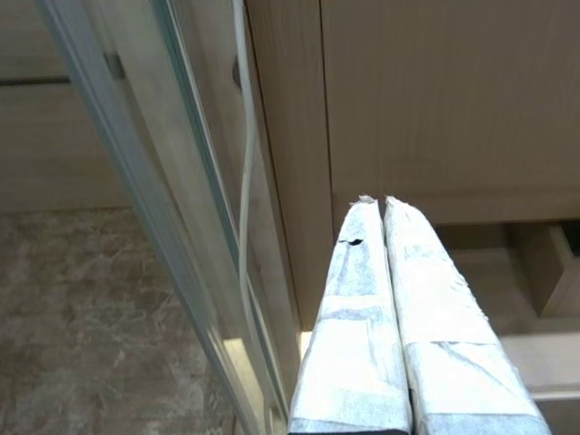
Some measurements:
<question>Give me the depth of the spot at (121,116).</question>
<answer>22.8 centimeters</answer>
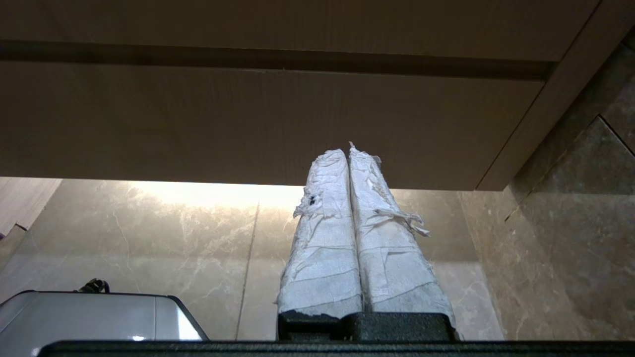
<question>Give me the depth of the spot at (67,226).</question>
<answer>80.3 centimeters</answer>
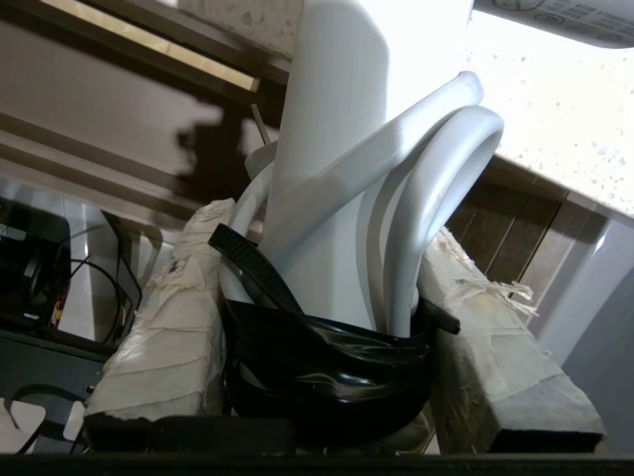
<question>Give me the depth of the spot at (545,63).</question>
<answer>21.9 centimeters</answer>
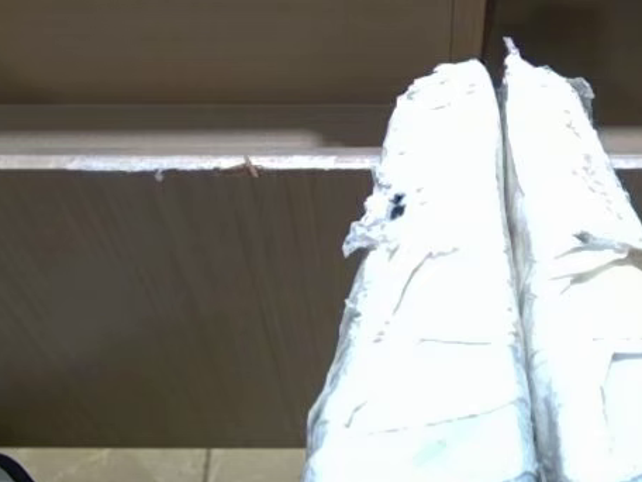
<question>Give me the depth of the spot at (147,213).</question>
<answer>31.6 centimeters</answer>
